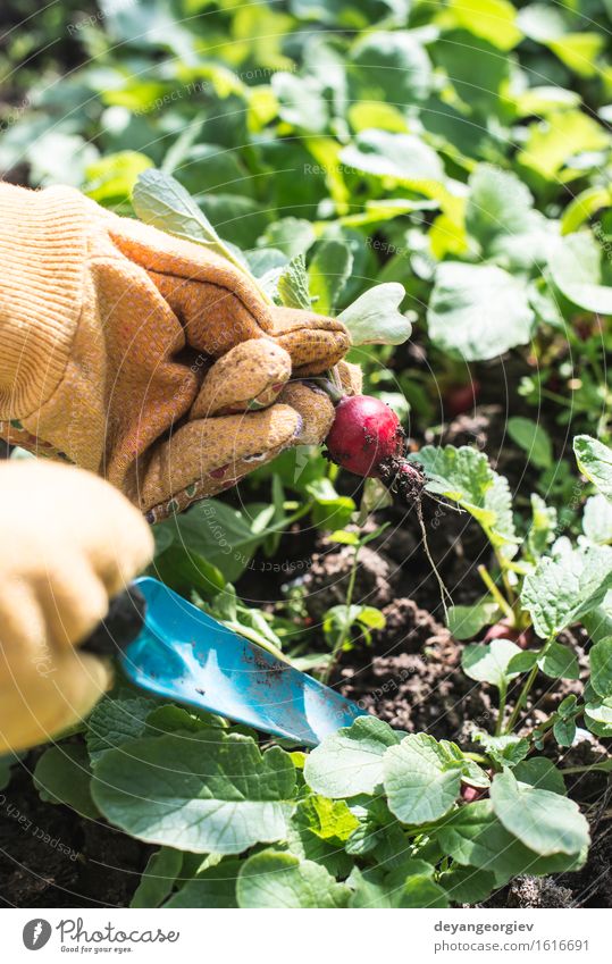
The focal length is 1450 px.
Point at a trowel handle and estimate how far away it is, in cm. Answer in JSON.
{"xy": [118, 623], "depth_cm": 57.2}
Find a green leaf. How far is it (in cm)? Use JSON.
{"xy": [196, 790], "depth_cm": 61.1}
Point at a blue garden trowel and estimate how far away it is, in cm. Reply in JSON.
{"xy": [214, 665], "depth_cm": 65.8}
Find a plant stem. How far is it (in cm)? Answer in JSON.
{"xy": [346, 620], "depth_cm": 72.4}
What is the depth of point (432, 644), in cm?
75.0
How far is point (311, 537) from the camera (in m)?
0.80
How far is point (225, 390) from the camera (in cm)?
61.3
